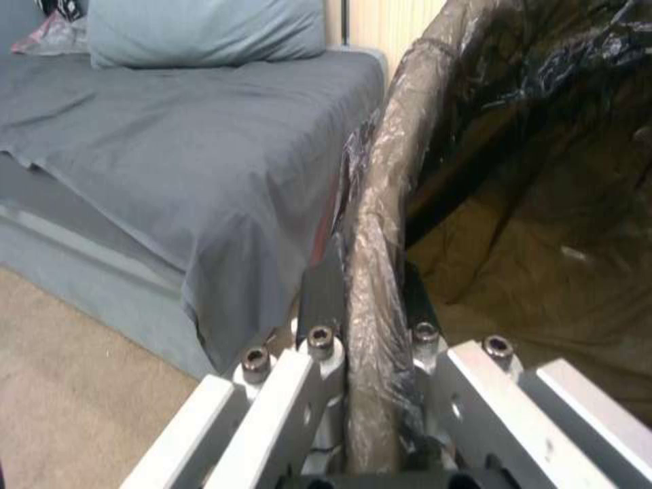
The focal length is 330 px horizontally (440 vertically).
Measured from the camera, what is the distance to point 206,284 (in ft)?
1.306

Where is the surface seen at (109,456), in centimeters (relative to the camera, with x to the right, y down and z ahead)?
(-32.8, 23.8, 50.8)

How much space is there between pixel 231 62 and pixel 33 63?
0.606 m

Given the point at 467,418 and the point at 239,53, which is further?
the point at 239,53

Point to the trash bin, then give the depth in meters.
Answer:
(381, 225), 0.107 meters

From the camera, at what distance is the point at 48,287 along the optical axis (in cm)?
72.7

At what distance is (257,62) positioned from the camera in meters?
0.866

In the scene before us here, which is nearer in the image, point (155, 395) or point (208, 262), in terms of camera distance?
point (208, 262)

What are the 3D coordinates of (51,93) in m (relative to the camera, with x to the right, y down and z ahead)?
(-0.602, -0.257, 0.731)

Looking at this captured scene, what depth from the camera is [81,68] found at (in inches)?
35.34

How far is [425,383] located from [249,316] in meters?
0.393

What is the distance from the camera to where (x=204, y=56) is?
0.840m

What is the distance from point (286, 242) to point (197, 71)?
51.1 cm

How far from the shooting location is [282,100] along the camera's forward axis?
2.166 ft

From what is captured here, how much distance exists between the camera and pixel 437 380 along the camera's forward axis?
9.5 cm

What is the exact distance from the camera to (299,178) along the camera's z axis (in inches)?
21.42

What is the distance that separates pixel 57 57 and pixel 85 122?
0.627 metres

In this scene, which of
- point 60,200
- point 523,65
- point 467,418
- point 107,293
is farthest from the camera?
point 107,293
